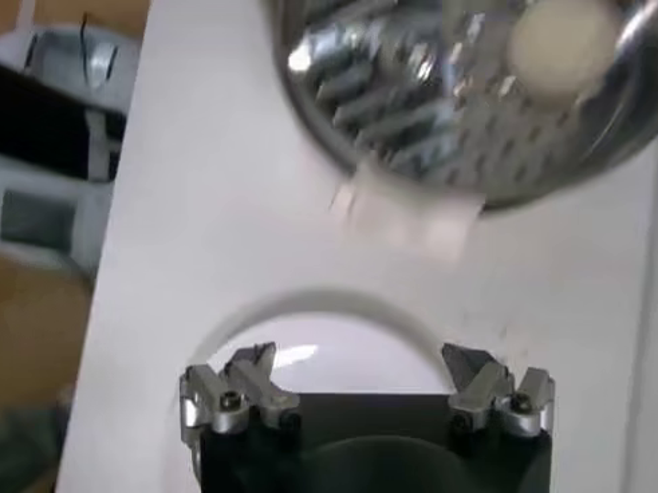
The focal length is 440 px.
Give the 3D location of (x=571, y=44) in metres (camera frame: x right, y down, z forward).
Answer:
(0.172, -0.142, 0.304)

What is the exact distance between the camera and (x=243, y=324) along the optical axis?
1.552 feet

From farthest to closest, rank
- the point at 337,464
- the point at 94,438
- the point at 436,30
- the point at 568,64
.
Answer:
1. the point at 94,438
2. the point at 436,30
3. the point at 568,64
4. the point at 337,464

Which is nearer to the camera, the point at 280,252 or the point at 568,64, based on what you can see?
the point at 568,64

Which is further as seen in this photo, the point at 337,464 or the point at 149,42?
the point at 149,42

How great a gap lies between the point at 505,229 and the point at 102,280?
1.455ft

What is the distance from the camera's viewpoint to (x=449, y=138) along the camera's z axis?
33.7 cm

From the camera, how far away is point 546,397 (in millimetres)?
158

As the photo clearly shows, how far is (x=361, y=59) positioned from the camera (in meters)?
0.339

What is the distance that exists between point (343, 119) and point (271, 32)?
0.736 ft

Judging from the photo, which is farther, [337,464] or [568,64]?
[568,64]

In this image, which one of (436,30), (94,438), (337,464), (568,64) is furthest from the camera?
(94,438)

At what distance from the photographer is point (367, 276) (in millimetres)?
476

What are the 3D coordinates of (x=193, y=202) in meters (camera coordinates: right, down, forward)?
(-0.147, -0.047, 0.482)

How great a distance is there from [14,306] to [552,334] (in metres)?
1.307

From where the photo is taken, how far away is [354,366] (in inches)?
18.23

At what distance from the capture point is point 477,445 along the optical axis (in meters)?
0.140

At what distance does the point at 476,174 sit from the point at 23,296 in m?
1.279

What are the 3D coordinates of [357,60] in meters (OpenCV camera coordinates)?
(0.022, -0.143, 0.339)

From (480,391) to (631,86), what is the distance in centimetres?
27.7

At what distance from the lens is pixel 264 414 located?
0.497 feet

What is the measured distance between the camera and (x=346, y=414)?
15.8cm

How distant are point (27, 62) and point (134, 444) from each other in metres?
1.012
